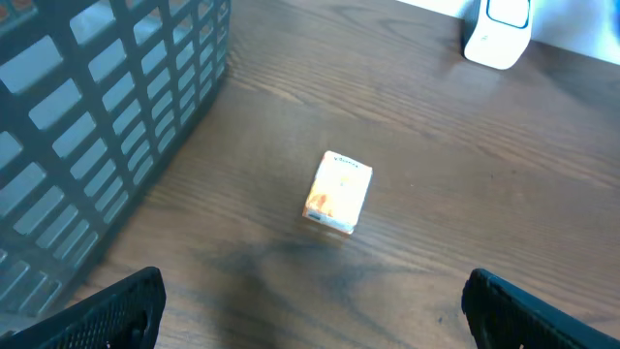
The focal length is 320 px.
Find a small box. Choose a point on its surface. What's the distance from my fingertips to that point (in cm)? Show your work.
Where the fingertips would meet: at (309, 286), depth: about 9.5 cm
Small box: at (338, 190), depth: about 31.0 cm
Forward = object depth - fingertip depth = 31.0 - 9.5 = 21.5 cm
Right of the fingertips: about 2.6 cm
Down from the fingertips: about -1.9 cm
Distance = sqrt(forward^2 + right^2 + down^2) = sqrt(21.5^2 + 2.6^2 + (-1.9)^2) = 21.7 cm
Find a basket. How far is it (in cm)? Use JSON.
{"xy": [87, 126], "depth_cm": 17.1}
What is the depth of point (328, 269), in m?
0.29
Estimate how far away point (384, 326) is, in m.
0.28
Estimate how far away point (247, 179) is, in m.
0.33
